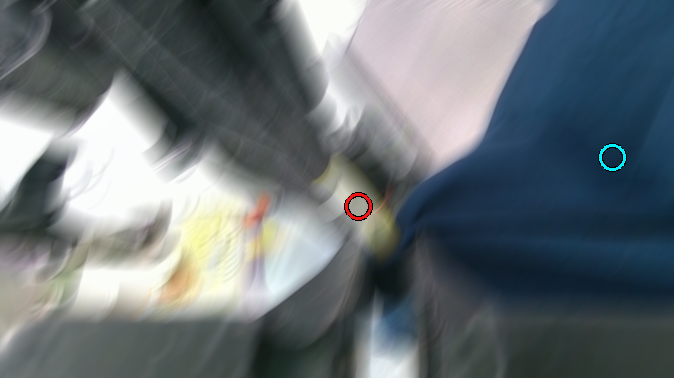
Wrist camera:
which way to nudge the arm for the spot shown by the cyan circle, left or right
Right

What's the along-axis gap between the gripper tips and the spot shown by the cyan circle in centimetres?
Approximately 11.3 cm

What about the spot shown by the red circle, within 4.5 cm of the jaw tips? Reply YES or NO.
YES

